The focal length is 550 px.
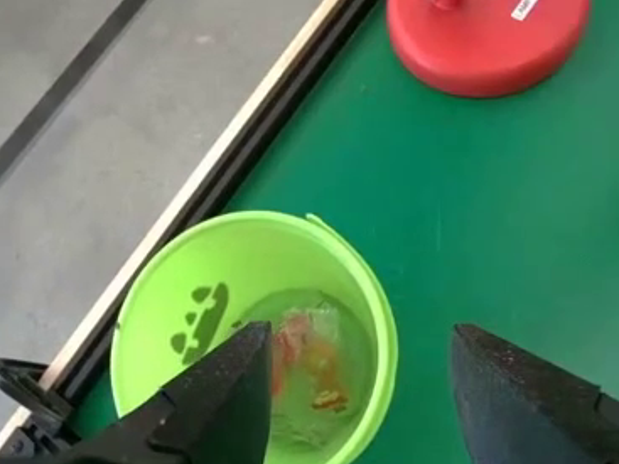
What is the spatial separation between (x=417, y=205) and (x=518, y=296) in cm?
9.4

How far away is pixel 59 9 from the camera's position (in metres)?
1.686

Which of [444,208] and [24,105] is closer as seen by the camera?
[444,208]

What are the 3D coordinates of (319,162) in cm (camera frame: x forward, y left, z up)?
(42.5, -0.8, 5.3)

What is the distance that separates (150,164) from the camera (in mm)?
1445

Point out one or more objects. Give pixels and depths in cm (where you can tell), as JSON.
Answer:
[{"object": "clear-wrapped candy", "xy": [312, 361]}, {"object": "lime-green cup", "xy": [162, 296], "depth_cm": 31.9}]

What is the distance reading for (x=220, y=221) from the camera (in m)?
0.297

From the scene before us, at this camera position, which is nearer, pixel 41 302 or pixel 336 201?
pixel 336 201

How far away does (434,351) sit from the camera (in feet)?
1.194

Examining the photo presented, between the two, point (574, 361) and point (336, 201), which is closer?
point (574, 361)

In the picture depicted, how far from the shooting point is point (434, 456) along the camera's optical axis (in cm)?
34.5

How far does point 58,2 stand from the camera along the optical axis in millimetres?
1697

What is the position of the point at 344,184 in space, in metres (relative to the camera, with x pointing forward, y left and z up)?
(0.415, -0.027, 0.035)

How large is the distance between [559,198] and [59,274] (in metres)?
1.322

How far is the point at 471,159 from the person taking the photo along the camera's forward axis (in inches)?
15.68

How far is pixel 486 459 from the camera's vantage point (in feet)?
0.287

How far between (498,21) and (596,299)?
0.680 ft

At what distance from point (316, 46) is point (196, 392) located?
402 mm
